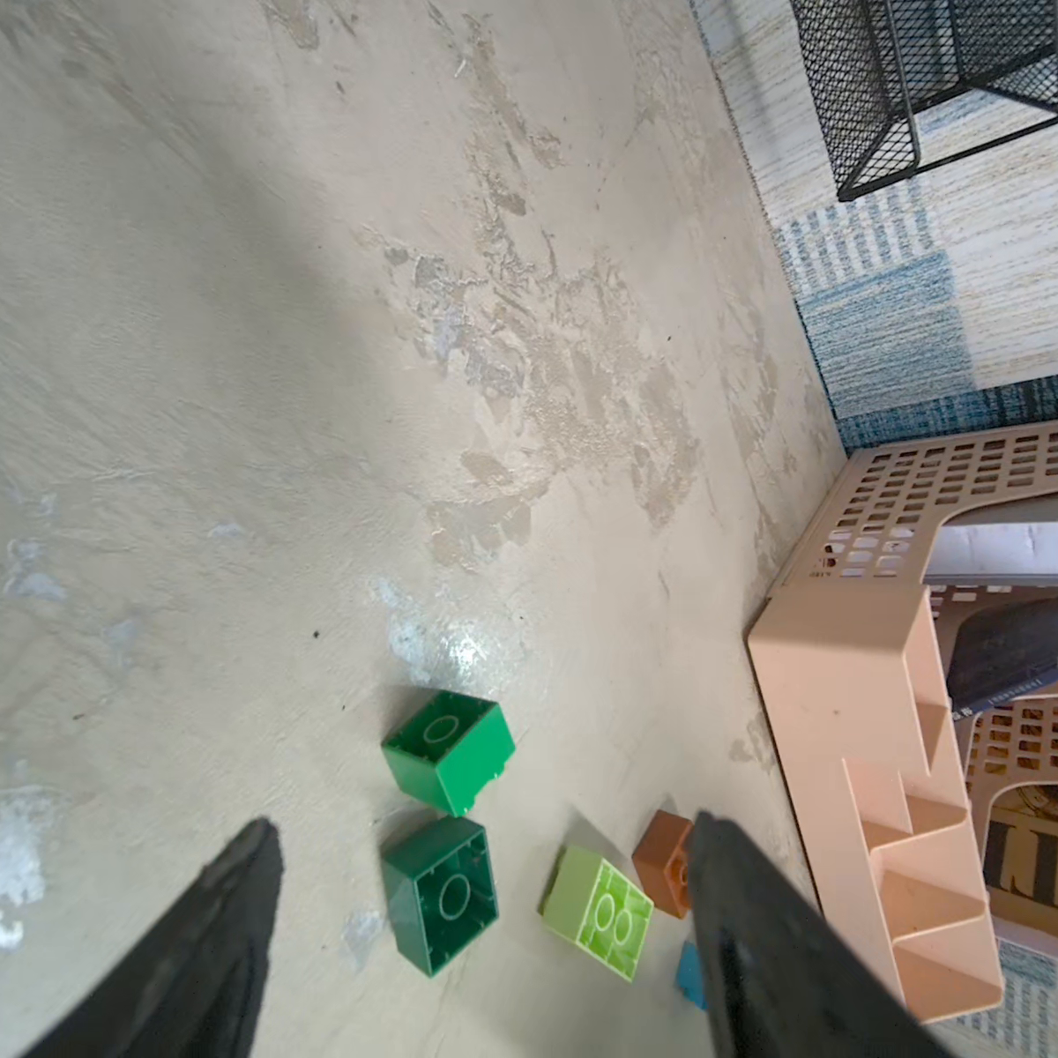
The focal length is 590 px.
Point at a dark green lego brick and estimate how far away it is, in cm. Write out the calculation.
Pixel: (440, 887)
Edge pixels: (387, 905), (495, 887)
Apparent size = √((495 − 387)² + (905 − 887)²) = 109 px
Physical size ≈ 3.7 cm
Depth = focal length × physical size ÷ apparent size = 590 × 3.7 ÷ 109 = 20.0 cm
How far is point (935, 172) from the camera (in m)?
0.42
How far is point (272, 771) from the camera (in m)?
0.18
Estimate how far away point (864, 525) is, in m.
0.45
